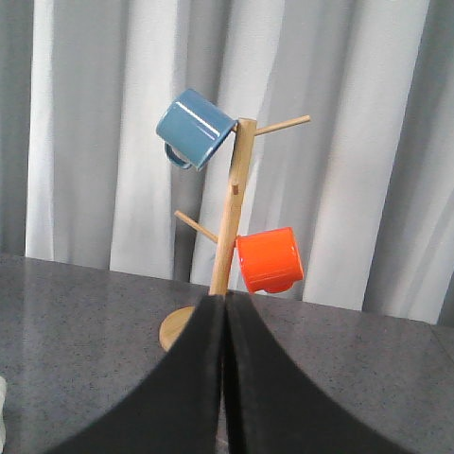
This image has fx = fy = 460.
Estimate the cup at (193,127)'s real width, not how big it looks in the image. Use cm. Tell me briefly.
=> Close to 6.8 cm.
